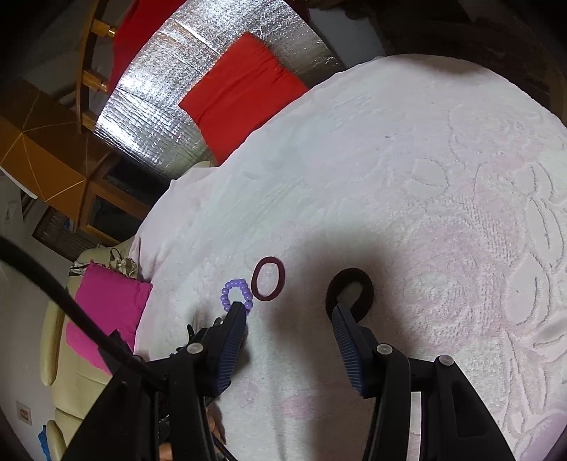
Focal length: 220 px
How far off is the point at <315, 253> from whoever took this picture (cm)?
Its depth is about 21.9 cm.
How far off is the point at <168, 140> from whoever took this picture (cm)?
Its depth is about 81.3 cm.
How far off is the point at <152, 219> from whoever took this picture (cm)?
Its depth is about 65.6 cm.
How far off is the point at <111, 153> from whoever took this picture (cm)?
Its depth is about 75.2 cm.
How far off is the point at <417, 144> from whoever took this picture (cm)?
Its depth is about 18.9 cm.
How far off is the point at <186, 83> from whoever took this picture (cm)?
Its depth is about 61.5 cm.
